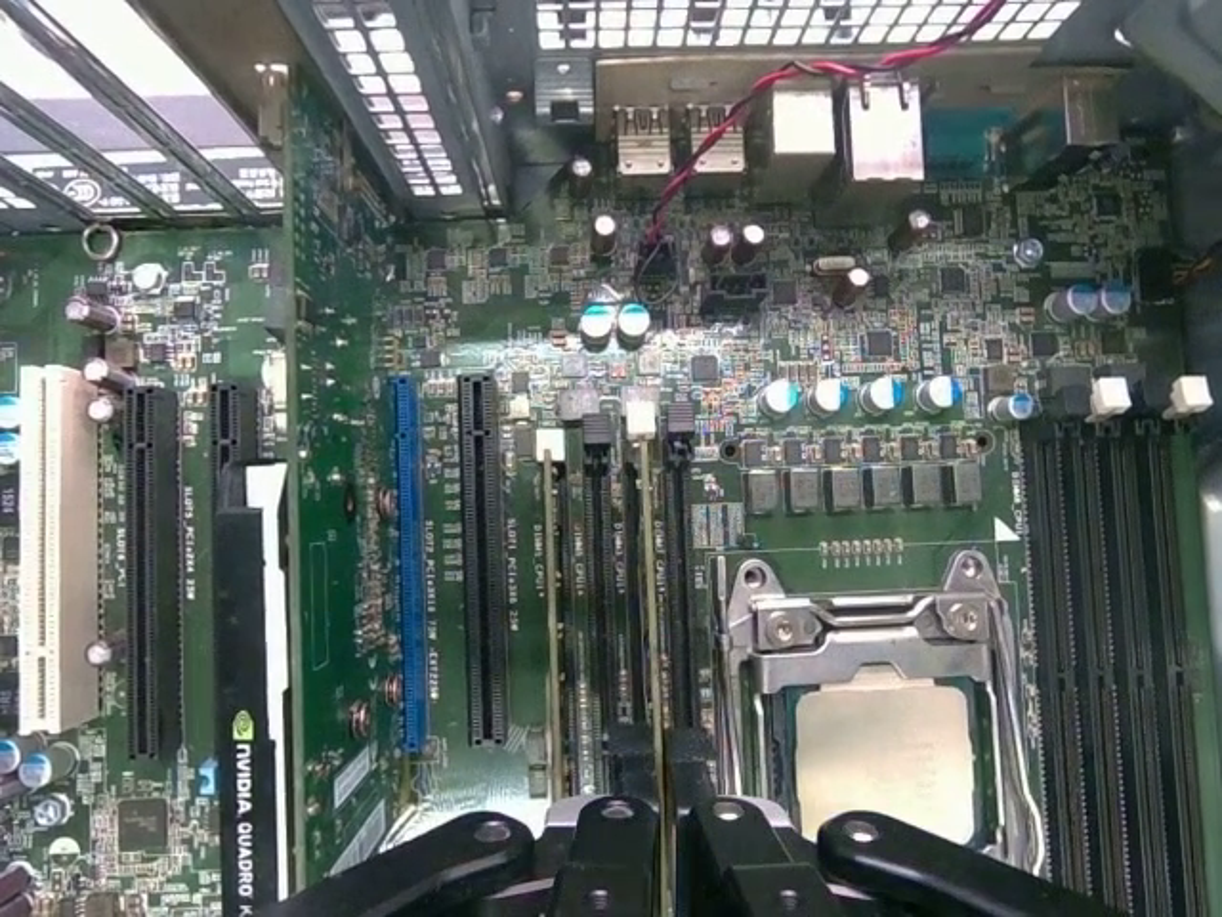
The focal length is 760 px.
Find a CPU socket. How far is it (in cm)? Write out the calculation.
Pixel: (877, 747)
Edges: (719, 719), (1018, 709)
Span in pixels = sqrt((1018 - 719)^2 + (719 - 709)^2) = 299 px
True span: about 7.5 cm
Depth = focal length * true span / span in pixels = 760 * 7.5 / 299 = 19.1 cm
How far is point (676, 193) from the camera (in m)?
0.193
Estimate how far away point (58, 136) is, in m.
0.150
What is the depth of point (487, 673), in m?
0.186
